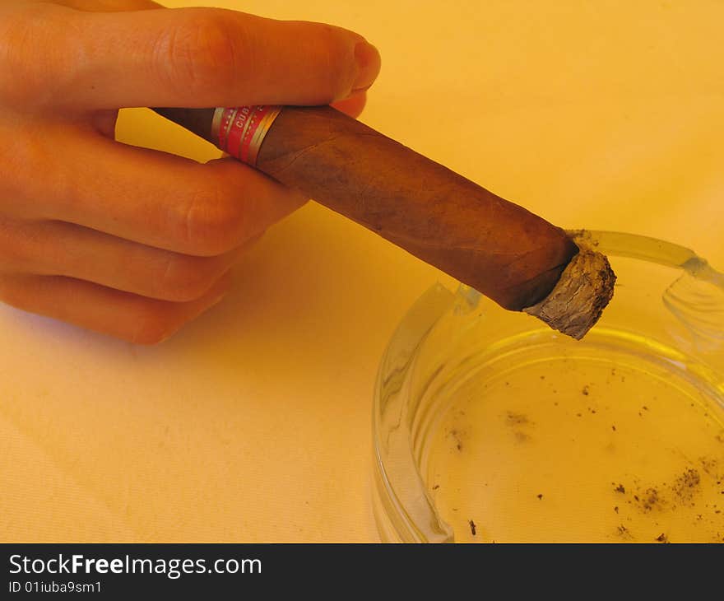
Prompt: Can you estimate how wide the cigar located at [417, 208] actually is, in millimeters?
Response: 19 millimeters

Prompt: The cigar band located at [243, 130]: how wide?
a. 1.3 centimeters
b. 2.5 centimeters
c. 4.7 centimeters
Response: a

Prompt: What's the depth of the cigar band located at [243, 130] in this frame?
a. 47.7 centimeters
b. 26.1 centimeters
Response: b

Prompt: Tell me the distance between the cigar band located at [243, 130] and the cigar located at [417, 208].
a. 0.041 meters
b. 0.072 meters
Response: a

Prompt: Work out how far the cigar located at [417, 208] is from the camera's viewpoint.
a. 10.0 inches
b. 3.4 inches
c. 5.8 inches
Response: a

